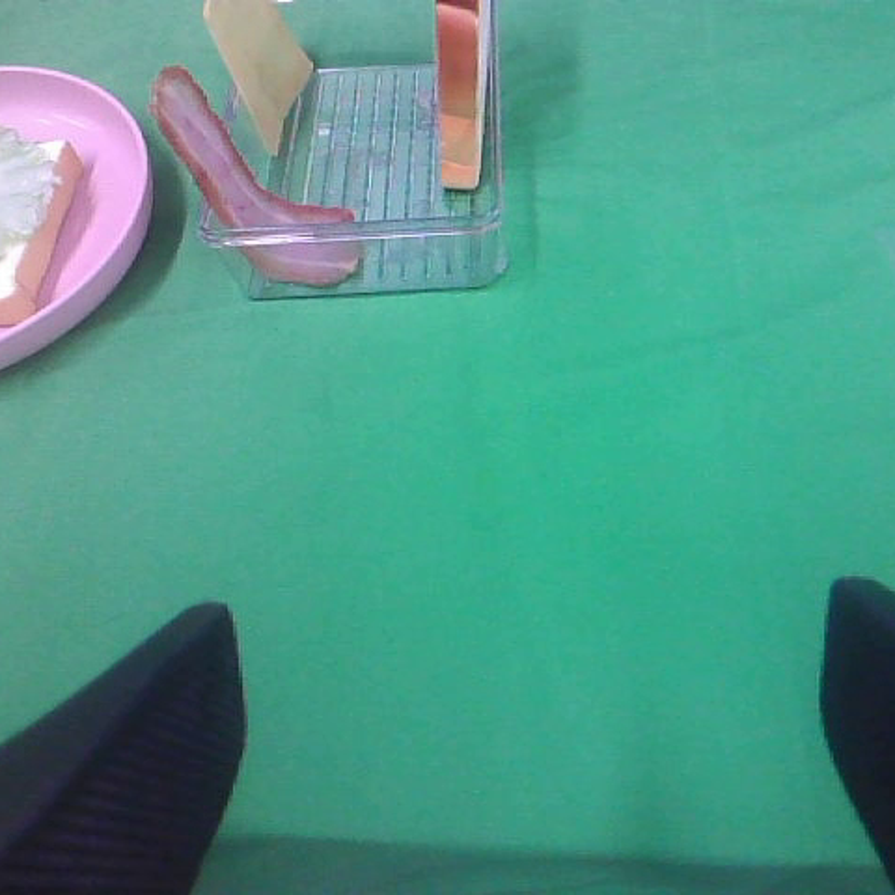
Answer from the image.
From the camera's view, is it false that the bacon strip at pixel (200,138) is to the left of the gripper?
no
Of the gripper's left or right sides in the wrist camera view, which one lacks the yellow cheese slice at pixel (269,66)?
right
